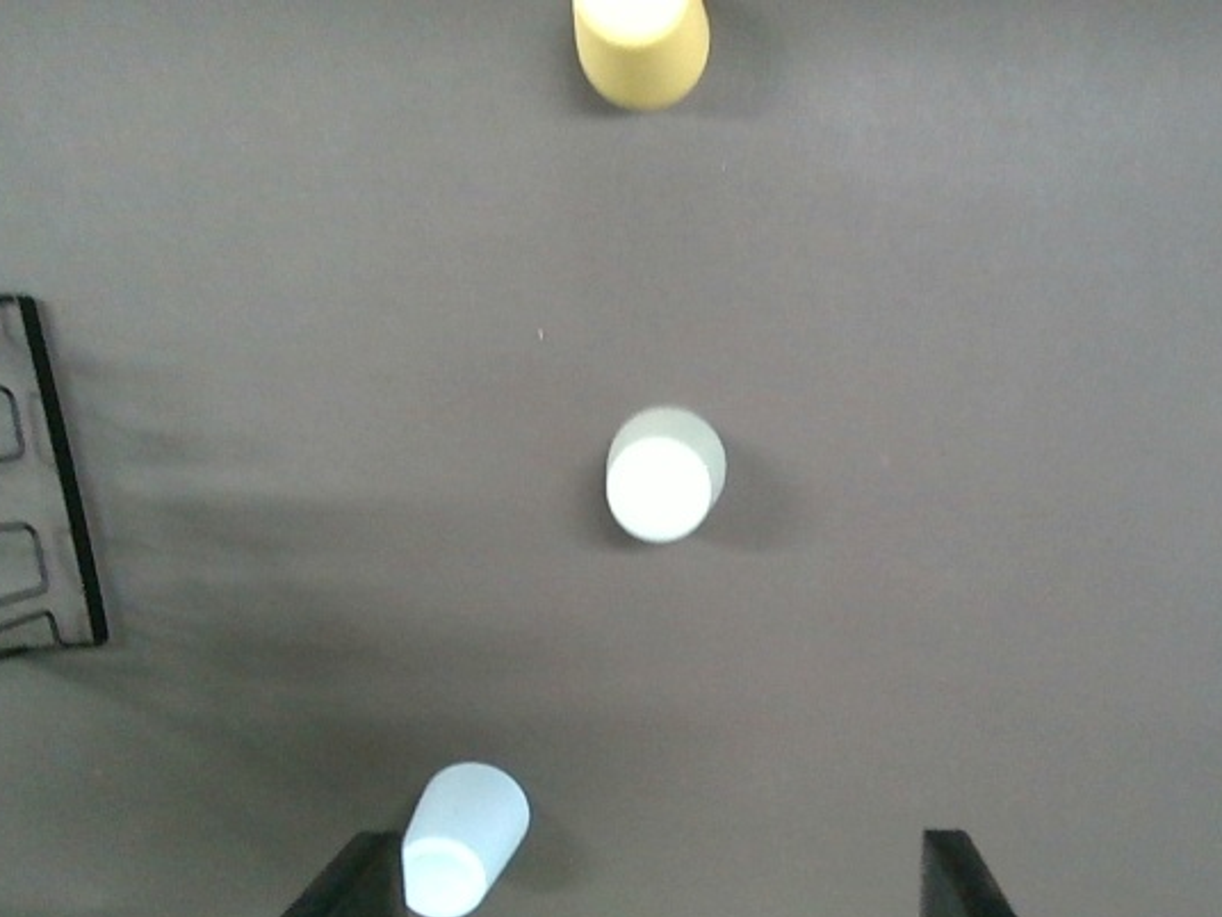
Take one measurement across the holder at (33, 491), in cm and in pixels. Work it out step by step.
Actual size ≈ 21.9 cm
Edge pixels: (38, 313), (38, 646)
Apparent size = 646 - 313 = 333 px
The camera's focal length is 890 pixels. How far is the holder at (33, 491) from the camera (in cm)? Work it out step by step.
Depth = focal length * actual size / apparent size = 890 * 21.9 / 333 = 58.5 cm
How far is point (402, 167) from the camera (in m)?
0.52
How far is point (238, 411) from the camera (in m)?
0.55
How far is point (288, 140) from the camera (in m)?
0.52
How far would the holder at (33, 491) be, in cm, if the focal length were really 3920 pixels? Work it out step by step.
Depth = focal length * actual size / apparent size = 3920 * 21.9 / 333 = 257.8 cm
